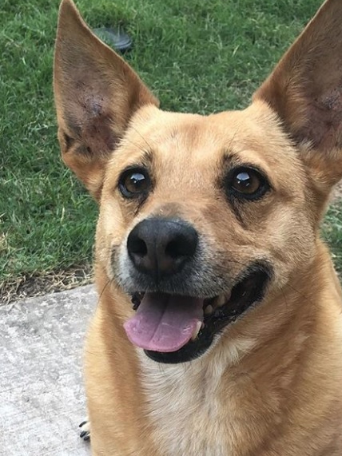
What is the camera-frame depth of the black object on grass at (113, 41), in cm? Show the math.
Opposite edges: (101, 26), (130, 50)
Physical size across the line of sight: about 5.3 cm
Apparent size = sqrt((130 - 101)^2 + (50 - 26)^2) = 38 px
Focal length: about 690 px
Distance = focal length * physical size / apparent size = 690 * 5.3 / 38 = 96.2 cm
